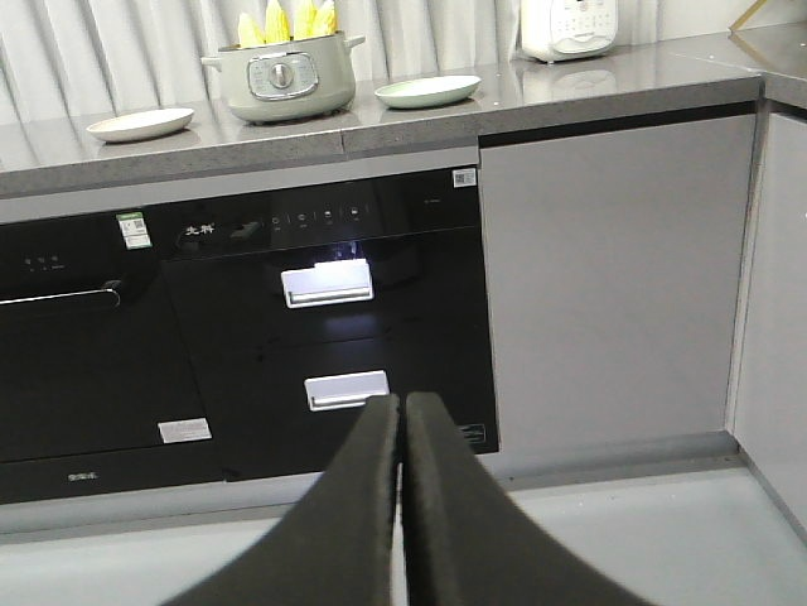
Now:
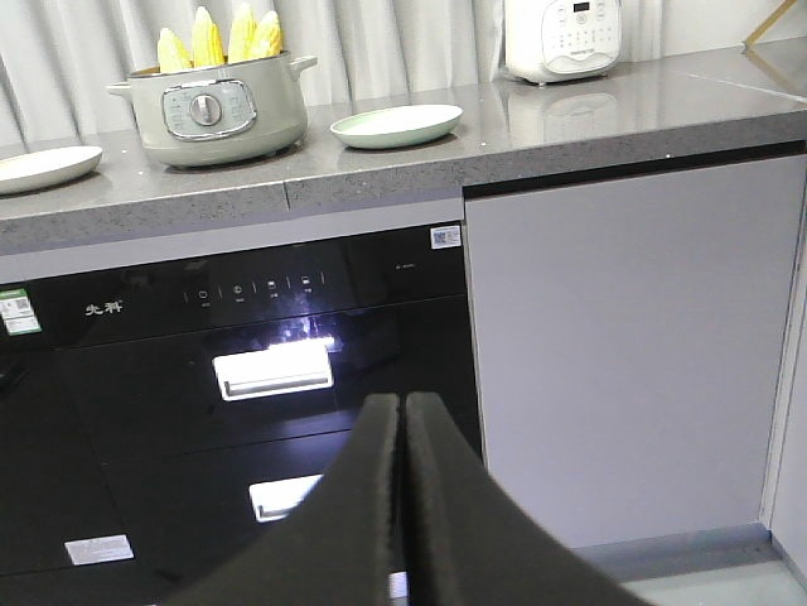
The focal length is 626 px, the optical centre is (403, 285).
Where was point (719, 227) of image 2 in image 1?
[683, 172]
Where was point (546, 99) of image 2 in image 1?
[554, 74]
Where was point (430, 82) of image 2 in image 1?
[456, 62]
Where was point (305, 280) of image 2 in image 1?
[354, 211]
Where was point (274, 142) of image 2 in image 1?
[330, 102]
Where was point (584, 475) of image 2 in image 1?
[575, 382]
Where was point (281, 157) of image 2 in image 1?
[335, 115]
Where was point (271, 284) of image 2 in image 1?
[328, 213]
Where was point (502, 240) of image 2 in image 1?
[509, 180]
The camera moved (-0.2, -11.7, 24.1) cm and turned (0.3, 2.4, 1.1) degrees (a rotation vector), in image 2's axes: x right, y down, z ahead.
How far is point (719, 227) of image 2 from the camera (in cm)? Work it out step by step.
In image 1: (683, 172)
Lens distortion: small
With the camera's turn undone = (683, 172) rotated by (-0.3, -2.4, -1.1) degrees = (650, 172)
Disparity in x = 650 - 719 = -69 px
Pixels from centre = 650 - 403 = 247 px
Depth = (focal length · move right - pixels from centre · move ahead) / disparity = (626 · (-0.2) - 247 · 24.1) / (-69) = (-125.2 - 5952.7) / (-69) = -6077.9 / (-69) = 88.1 cm
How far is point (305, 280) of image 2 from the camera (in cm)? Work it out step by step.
In image 1: (354, 211)
Lens distortion: small
With the camera's turn undone = (354, 211) rotated by (-0.3, -2.4, -1.1) degrees = (326, 215)
Disparity in y = 215 - 280 = -65 px
Pixels from centre = 215 - 285 = -70 px
Depth = (focal length · move down - pixels from centre · move ahead) / disparity = (626 · (-11.7) - (-70) · 24.1) / (-65) = (-7324.2 - (-1687)) / (-65) = -5637.2 / (-65) = 86.7 cm
